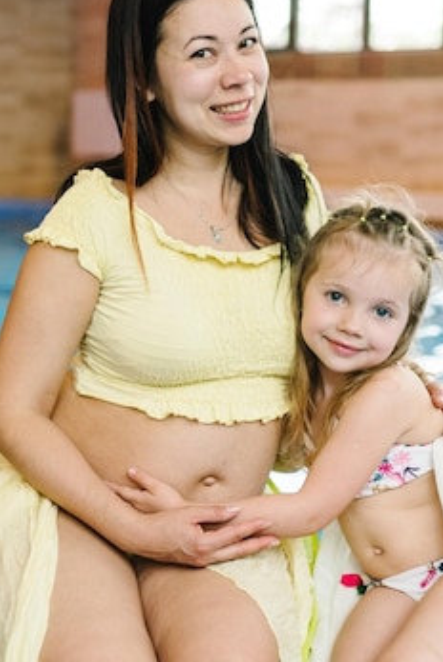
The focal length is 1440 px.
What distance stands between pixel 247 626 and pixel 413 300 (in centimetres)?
64

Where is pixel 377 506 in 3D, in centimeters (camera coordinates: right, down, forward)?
(27, 30, 245)

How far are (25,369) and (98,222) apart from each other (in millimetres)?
273

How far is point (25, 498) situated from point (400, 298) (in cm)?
70

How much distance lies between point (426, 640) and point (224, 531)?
0.36m

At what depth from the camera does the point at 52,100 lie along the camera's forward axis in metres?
19.4

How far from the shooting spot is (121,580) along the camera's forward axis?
227cm

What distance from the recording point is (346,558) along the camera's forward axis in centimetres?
254

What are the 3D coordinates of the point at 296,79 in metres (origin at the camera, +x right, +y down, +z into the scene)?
(0.85, -2.84, 16.40)

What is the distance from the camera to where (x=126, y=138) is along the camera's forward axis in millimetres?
2468

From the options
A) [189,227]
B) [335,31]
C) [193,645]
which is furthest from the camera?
[335,31]

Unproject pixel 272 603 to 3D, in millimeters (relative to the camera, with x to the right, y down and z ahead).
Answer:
(82, 441, 2308)

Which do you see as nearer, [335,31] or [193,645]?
[193,645]

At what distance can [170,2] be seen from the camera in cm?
244

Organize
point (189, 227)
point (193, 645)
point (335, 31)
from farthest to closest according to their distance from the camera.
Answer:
1. point (335, 31)
2. point (189, 227)
3. point (193, 645)

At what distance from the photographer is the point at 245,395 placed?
2.48 metres

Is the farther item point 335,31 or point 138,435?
point 335,31

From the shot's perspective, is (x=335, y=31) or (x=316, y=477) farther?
(x=335, y=31)

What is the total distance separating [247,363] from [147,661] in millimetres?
593

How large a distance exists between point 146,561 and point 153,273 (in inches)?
19.0

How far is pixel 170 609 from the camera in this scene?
2.22 m

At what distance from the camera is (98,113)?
18.7 m

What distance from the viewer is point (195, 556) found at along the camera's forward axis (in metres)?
2.27
